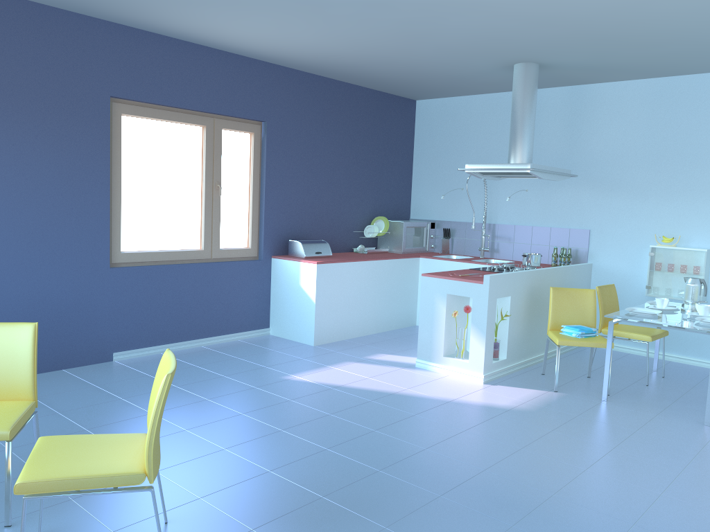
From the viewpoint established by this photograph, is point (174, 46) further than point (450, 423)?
Yes

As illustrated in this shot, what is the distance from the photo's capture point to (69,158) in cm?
430

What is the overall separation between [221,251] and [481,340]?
2371 mm

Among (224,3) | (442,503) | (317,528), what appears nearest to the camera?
(317,528)

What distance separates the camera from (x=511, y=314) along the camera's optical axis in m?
4.76

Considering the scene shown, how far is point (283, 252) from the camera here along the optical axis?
5877mm

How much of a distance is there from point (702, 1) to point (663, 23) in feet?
1.46

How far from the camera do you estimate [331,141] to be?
6.21 metres

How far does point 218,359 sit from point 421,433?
204 cm

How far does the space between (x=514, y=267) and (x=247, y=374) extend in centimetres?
258

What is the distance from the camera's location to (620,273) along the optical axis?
5.74m

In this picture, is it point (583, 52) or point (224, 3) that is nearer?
point (224, 3)

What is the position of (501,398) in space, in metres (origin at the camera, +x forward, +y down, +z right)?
(4.18, 0.90, 1.00)

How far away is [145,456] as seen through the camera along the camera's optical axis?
2.03 meters

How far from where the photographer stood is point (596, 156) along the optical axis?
5.84m

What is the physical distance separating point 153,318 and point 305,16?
8.45 feet

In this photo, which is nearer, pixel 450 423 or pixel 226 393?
pixel 450 423

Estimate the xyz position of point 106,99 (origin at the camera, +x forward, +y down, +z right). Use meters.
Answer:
(4.45, -1.21, -1.80)

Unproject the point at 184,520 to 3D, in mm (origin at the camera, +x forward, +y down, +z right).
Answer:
(2440, 1011, -678)

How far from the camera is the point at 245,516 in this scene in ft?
8.18

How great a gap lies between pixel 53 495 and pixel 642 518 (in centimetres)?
231

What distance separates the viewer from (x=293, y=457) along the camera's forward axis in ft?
10.1

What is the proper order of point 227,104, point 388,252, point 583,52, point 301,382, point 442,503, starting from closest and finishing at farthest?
1. point 442,503
2. point 301,382
3. point 583,52
4. point 227,104
5. point 388,252
